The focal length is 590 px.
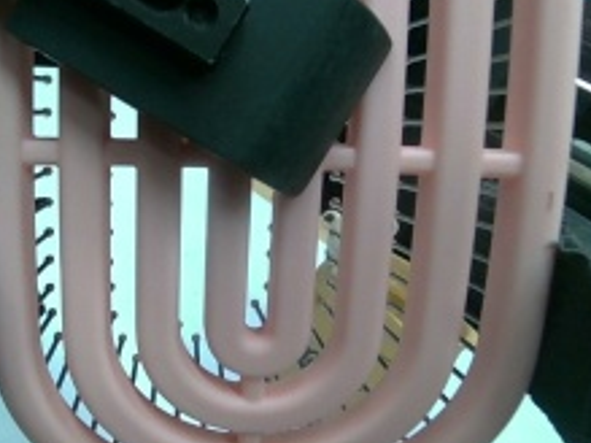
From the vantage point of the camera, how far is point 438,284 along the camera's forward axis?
0.266 feet

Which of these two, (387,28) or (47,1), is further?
(387,28)

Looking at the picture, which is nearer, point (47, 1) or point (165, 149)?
point (47, 1)

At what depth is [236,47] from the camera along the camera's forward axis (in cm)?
6.6

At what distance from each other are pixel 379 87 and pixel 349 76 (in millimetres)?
11

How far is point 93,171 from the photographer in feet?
0.271

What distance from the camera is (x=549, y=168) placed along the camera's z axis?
80mm

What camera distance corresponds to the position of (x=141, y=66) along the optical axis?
0.212ft

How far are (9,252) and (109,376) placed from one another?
22 millimetres

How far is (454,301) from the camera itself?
0.081m

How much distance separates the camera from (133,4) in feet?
0.198

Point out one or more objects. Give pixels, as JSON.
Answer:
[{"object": "brush", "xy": [276, 284]}]

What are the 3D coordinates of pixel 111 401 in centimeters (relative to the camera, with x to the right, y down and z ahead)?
(-2.5, 2.5, 7.8)

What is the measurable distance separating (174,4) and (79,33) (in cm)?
1.1

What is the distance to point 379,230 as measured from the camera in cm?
7.9

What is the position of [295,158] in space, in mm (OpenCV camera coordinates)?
(0, -8, 73)
